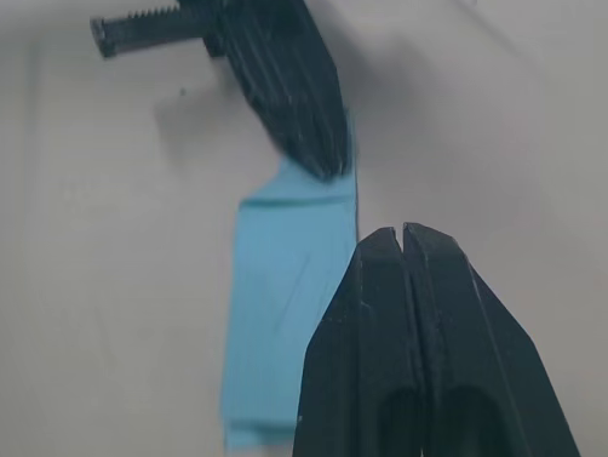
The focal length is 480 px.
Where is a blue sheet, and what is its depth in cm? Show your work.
Location: (294, 235)
Edge pixels: (274, 442), (302, 171)
Apparent size = sqrt((302 - 274)^2 + (442 - 171)^2) = 272 px
True size: about 9.3 cm
Distance from the camera = focal length * true size / apparent size = 480 * 9.3 / 272 = 16.4 cm
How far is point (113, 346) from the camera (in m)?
0.15
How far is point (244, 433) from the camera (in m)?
0.14
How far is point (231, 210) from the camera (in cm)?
17.8
